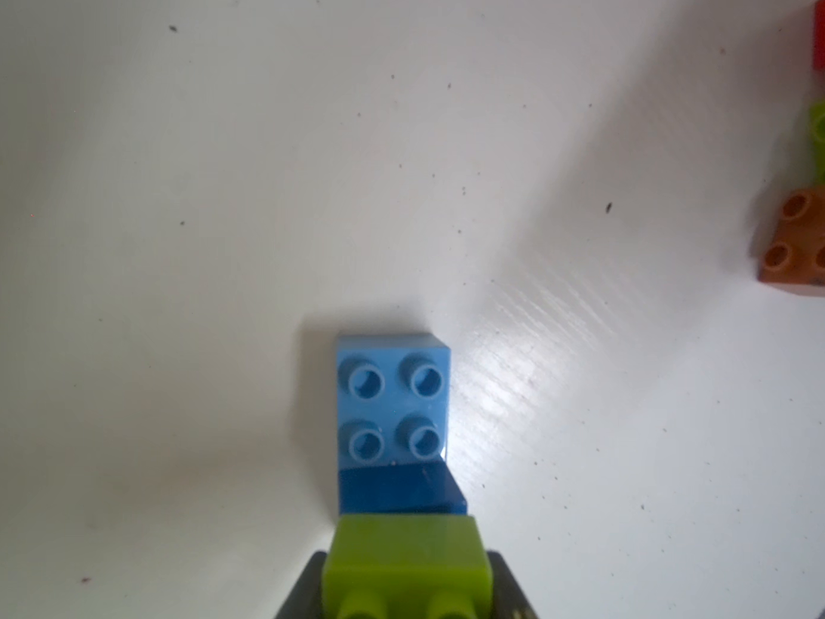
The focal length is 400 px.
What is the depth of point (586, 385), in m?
0.140
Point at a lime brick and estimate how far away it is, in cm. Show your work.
Pixel: (406, 576)
Edges: (323, 609), (489, 609)
Apparent span = 489 − 323 = 166 px
True span ≈ 3.0 cm
Depth = focal length × true span ÷ apparent span = 400 × 3.0 ÷ 166 = 7.2 cm
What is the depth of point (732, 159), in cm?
13.4
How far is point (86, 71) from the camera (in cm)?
9.7
